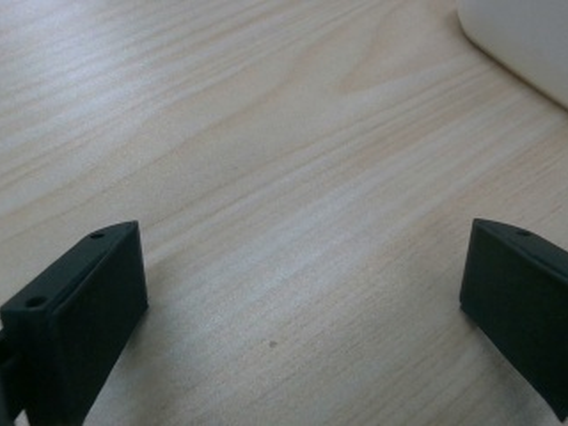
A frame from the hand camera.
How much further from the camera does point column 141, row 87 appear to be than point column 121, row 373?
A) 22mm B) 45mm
B
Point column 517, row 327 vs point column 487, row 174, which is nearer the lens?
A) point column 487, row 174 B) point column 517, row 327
B
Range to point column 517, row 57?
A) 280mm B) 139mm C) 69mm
B
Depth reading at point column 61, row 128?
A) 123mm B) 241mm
A
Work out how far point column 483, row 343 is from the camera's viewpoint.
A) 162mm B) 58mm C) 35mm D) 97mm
D
